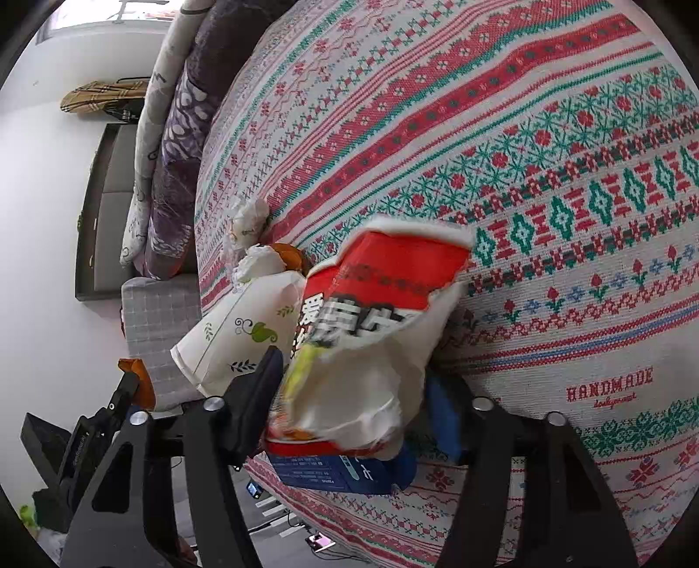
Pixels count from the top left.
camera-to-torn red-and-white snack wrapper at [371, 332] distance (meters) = 0.078
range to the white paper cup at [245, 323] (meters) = 0.123
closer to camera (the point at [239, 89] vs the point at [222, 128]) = point at [239, 89]
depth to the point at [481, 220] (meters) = 0.100
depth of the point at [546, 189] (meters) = 0.077
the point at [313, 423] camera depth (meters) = 0.076
